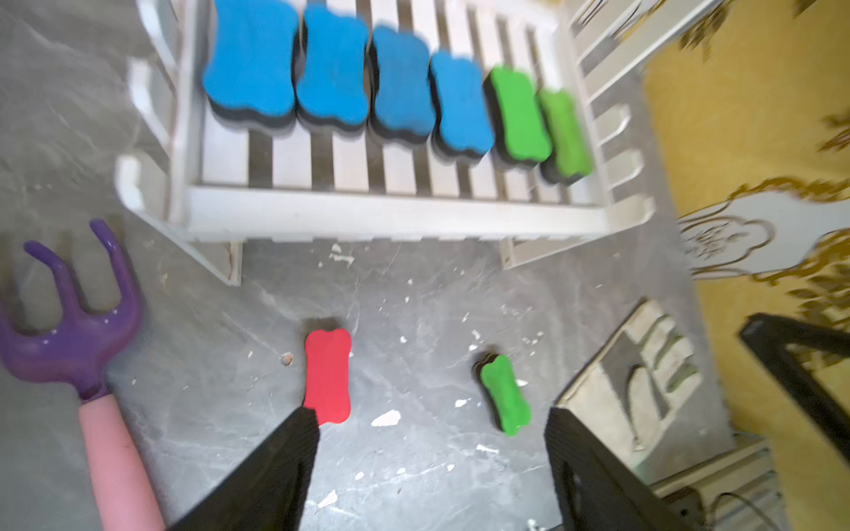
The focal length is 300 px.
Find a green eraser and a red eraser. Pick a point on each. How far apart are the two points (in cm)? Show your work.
Green eraser: at (568, 164), depth ≈ 22.0 cm
Red eraser: at (329, 345), depth ≈ 25.2 cm
Offset across the image ≈ 23.2 cm
Depth offset = 25.2 − 22.0 = 3.2 cm
Distance = √(offset across the image² + depth offset²) = √(23.2² + 3.2²) = 23.4 cm
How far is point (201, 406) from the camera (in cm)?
22.7
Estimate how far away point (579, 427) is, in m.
0.081
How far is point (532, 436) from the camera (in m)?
0.328
